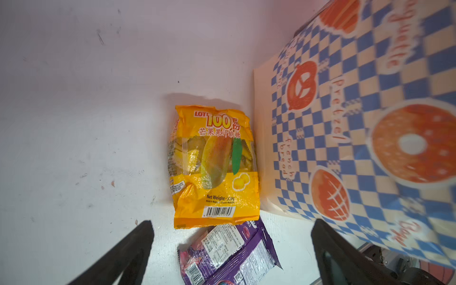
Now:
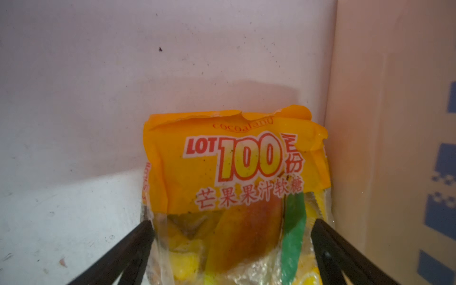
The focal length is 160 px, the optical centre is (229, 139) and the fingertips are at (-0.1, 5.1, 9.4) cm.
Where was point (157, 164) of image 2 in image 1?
[182, 117]
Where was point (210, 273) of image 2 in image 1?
[203, 159]
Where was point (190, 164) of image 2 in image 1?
[196, 119]
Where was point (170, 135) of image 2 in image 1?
[187, 109]
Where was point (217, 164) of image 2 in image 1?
[206, 120]
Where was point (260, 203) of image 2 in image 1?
[223, 137]
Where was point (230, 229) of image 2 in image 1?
[212, 143]
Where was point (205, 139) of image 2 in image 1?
[201, 112]
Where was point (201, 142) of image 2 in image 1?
[200, 113]
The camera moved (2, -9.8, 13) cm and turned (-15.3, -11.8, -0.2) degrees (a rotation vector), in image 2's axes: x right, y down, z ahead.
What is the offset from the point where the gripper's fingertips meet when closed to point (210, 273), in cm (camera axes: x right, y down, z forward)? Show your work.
Match in image 1: (203, 159)
Lens distortion: small
Without the rotation = (203, 159) rotated by (15.3, 11.8, 0.2) degrees = (236, 116)
Parallax in y = 116 - 273 = -157 px
Pixels from centre = 116 - 139 = -23 px
Depth = (focal length * move down - pixels from centre * move ahead) / parallax = (160 * (-9.8) - (-23) * 13) / (-157) = (-1568 - (-299)) / (-157) = -1269 / (-157) = 8.1 cm
Right of the camera ~ -1.0 cm
Down from the camera ~ 6.4 cm
From the fingertips = (right, down, depth) - fingertips = (-1.0, 6.4, 8.1) - (-0.1, 5.1, 9.4) = (-0.9, 1.3, -1.3) cm
Is that point where the fingertips would close? yes
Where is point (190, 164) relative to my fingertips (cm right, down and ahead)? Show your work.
Match in image 1: (196, 119)
Lens distortion: small
Without the rotation = (196, 119) rotated by (15.3, 11.8, 0.2) degrees = (229, 74)
Parallax in y = 74 - 164 = -90 px
Pixels from centre = 74 - 139 = -65 px
Depth = (focal length * move down - pixels from centre * move ahead) / parallax = (160 * (-9.8) - (-65) * 13) / (-90) = (-1568 - (-845)) / (-90) = -723 / (-90) = 8.0 cm
Right of the camera = (x - centre x) * depth / focal length = (190 - 229) * 8.0 / 160 = -1.9 cm
Down from the camera = (y - centre y) * depth / focal length = (164 - 139) * 8.0 / 160 = 1.2 cm
From the fingertips = (right, down, depth) - fingertips = (-1.9, 1.2, 8.0) - (-0.1, 5.1, 9.4) = (-1.8, -3.9, -1.4) cm
Is that point where the fingertips would close? no
